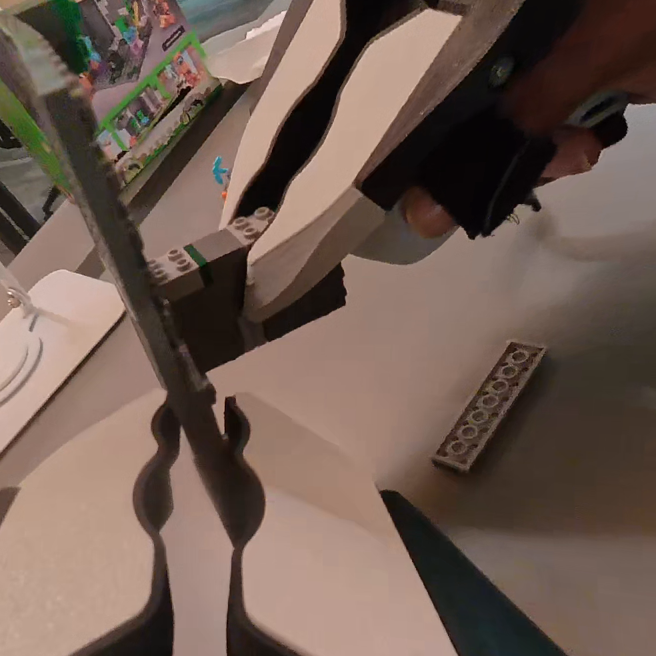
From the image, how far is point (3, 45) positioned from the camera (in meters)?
0.467

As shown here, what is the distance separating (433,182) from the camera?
170 mm

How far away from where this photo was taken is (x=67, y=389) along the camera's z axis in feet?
1.192

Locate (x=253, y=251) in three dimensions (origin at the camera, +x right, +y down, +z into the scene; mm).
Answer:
(-25, -22, 173)

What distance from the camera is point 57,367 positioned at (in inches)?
15.03

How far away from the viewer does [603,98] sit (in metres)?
0.196

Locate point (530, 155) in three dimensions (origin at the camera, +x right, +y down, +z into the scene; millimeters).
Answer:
(51, -44, 176)

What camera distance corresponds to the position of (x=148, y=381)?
0.337 m

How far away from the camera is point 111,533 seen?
2.90 inches

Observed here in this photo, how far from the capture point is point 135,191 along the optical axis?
1.816 feet

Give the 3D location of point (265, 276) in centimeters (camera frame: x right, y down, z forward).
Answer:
(-2.2, -1.5, 17.2)

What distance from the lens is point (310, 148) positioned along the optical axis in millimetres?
195
